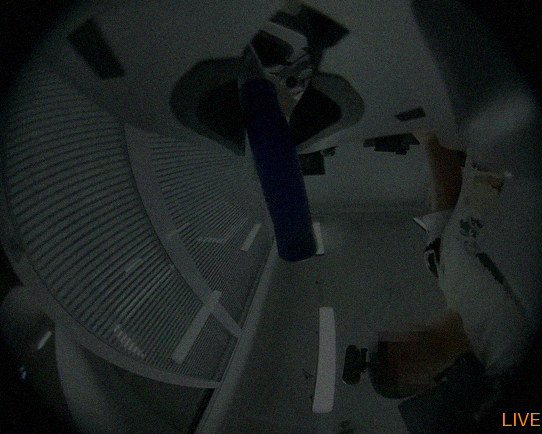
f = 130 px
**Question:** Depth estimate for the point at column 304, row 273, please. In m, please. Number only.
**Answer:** 3.11

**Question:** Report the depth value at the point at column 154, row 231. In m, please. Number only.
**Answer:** 0.40

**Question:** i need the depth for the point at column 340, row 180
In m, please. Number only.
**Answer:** 3.88

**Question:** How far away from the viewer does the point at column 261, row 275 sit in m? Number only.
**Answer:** 1.51

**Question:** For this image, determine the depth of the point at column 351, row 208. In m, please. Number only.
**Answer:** 3.88

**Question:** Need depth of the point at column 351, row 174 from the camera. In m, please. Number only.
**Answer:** 3.69

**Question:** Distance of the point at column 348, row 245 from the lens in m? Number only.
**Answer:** 3.45

